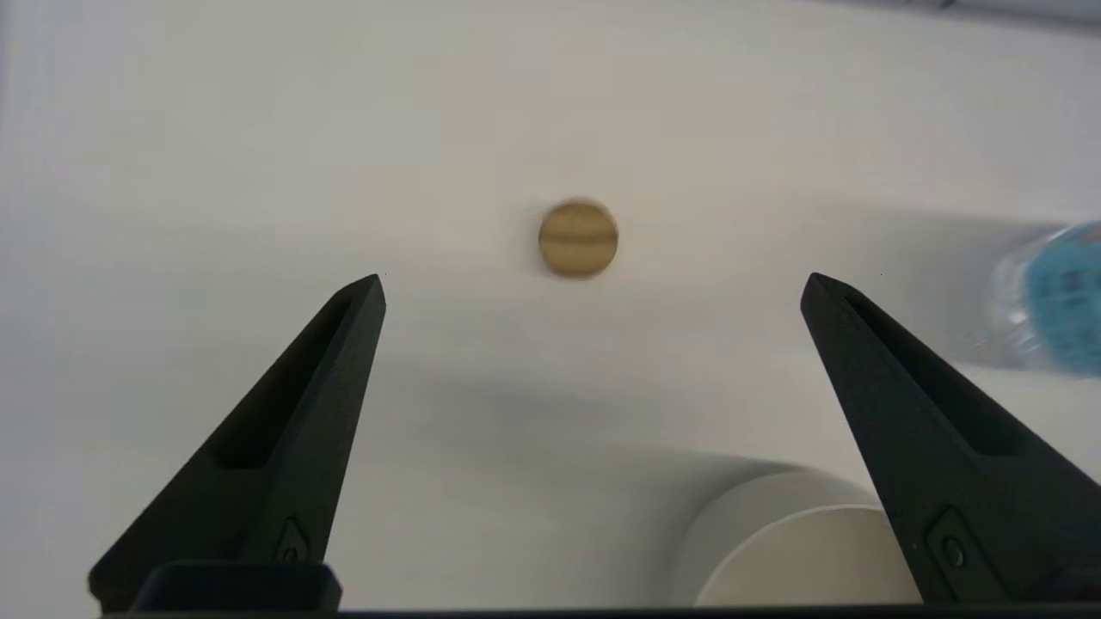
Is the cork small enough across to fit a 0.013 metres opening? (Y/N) N
